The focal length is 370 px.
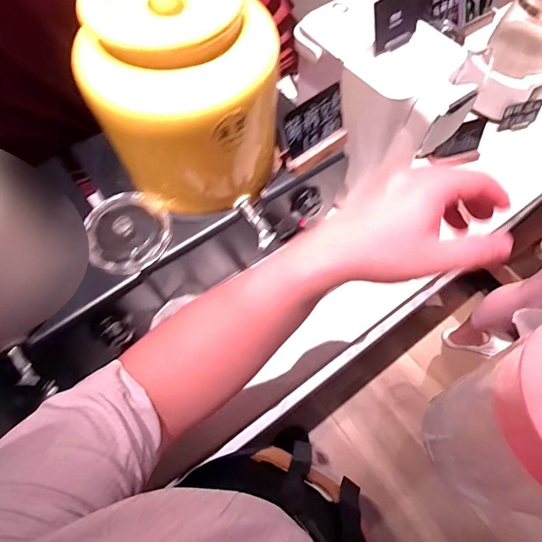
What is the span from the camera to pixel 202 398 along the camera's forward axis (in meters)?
0.32

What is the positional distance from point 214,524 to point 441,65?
1.947ft

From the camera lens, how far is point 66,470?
0.764 ft

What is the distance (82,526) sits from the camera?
8.27 inches

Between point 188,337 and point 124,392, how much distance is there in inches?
2.56

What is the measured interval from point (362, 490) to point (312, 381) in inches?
21.52

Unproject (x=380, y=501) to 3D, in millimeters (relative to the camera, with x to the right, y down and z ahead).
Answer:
(394, 829, 1380)

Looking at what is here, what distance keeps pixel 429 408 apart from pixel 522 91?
114.5 centimetres

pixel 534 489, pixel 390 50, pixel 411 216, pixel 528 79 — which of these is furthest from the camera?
pixel 534 489

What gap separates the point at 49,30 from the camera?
63.3 cm

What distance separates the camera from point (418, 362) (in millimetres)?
1533

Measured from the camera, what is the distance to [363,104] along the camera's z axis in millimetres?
515

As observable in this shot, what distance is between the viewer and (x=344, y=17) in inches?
21.43

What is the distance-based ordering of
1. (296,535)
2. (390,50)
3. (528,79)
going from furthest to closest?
(528,79) → (390,50) → (296,535)

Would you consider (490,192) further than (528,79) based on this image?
No

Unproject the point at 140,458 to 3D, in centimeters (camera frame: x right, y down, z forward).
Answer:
(-9.7, 14.0, 28.2)

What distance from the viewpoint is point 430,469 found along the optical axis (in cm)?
140.2

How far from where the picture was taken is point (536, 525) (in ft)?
4.18

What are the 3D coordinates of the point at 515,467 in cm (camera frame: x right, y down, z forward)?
(84.3, 67.8, 132.9)

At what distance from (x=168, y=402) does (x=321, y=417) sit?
4.146ft

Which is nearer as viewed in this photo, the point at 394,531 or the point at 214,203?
the point at 214,203

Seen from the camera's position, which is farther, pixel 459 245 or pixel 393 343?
pixel 393 343

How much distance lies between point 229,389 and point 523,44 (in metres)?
0.89
